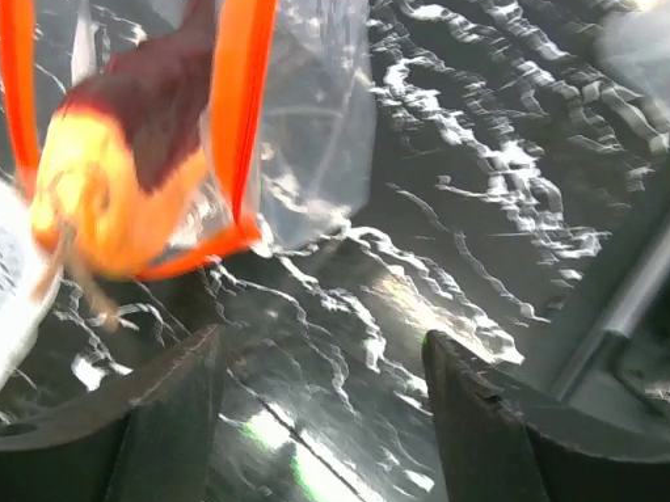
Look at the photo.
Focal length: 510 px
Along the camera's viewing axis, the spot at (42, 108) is 350 mm out.
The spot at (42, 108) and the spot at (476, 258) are 318 mm apart.
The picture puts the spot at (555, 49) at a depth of 462 mm.
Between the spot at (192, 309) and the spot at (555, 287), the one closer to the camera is the spot at (192, 309).
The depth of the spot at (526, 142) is 415 mm.
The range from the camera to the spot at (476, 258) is 365 mm.
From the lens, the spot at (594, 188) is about 410 mm away.
